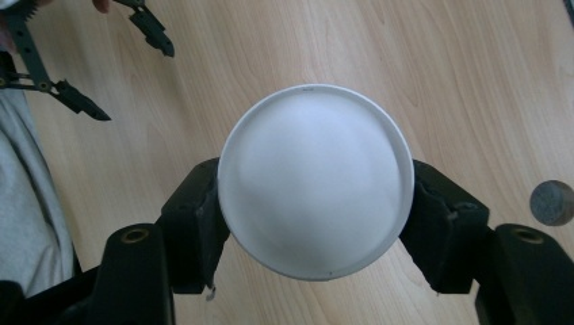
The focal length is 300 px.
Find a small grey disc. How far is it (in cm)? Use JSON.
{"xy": [551, 202], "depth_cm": 31.7}
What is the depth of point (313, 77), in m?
0.325
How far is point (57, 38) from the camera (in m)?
0.334
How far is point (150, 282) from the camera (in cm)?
5.4
